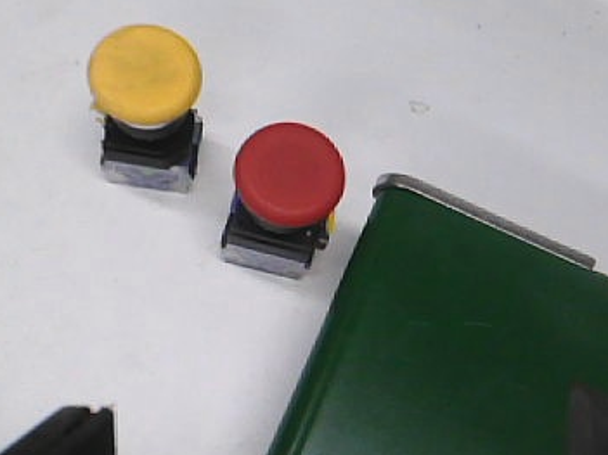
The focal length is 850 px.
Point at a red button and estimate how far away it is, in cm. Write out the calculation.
Location: (288, 165)
Opposite edges: (234, 175), (343, 175)
Apparent size = 343 - 234 = 109 px
Physical size ≈ 3.7 cm
Depth = focal length × physical size / apparent size = 850 × 3.7 / 109 = 28.9 cm
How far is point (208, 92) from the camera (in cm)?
37.3
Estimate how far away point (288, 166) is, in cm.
28.7
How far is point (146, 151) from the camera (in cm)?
32.3
